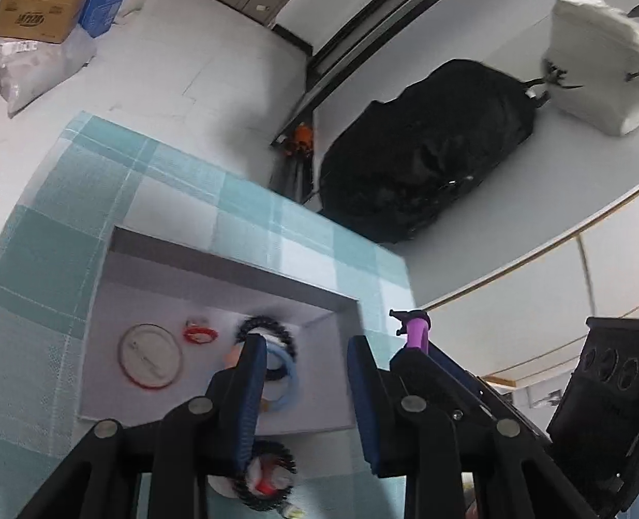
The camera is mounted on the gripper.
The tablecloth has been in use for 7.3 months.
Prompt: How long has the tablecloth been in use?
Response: The tablecloth has been in use for 7.3 months.

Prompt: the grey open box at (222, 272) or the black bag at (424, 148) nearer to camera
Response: grey open box

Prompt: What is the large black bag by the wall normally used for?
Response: It is normally used for carrying and storing belongings.

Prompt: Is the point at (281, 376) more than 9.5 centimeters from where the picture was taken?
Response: Yes.

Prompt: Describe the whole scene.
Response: A gripper with dark fingers reaches over a table covered with a checked cloth, where a shallow open box holds several small round and ring-shaped items. Beyond the table are a pale floor, a large black bag and a white bag. A cardboard box and a plastic bag sit in the top left corner.

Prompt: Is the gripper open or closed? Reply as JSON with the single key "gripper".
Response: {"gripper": "open"}

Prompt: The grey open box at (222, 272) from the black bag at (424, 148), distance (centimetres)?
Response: 40.8

